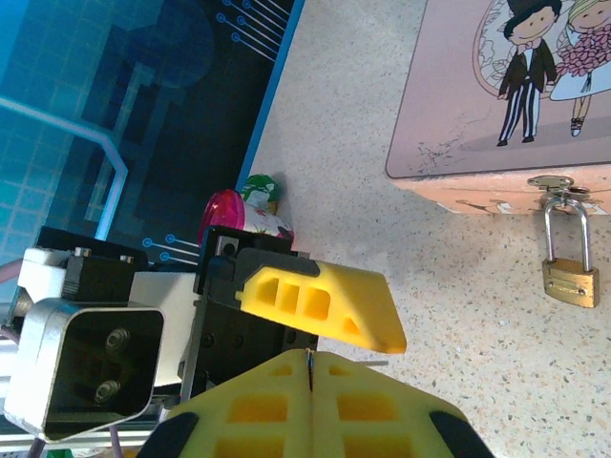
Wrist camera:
- pixel of the box: 477,106
- sensor-to-small brass padlock distance (mm): 227
- the spot at 525,403 distance from viewpoint (mm): 249
